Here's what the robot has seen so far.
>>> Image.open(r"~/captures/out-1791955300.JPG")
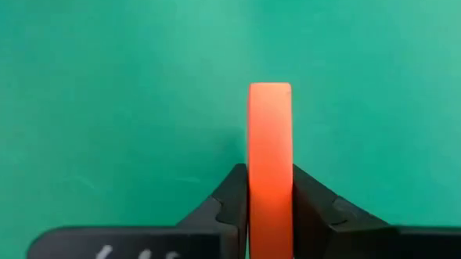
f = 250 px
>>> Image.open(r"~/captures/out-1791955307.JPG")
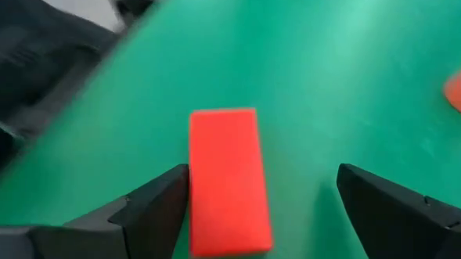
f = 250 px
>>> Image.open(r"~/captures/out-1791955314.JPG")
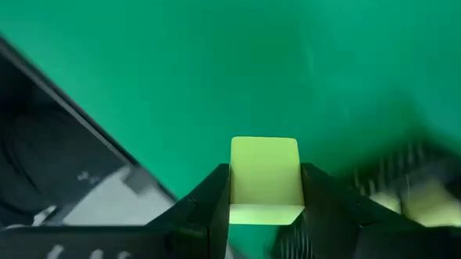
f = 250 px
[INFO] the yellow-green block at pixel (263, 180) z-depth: 9.8cm
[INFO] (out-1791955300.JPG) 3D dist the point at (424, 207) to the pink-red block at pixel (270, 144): 14.7cm
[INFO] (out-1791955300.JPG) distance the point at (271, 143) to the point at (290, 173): 1.2cm
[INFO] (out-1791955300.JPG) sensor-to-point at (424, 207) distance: 16.2cm
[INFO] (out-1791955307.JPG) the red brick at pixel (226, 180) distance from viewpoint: 9.6cm
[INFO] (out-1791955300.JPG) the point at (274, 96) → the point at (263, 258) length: 5.3cm
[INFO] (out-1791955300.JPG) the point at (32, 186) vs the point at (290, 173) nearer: The point at (290, 173)
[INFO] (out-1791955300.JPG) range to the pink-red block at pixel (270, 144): 8.5cm
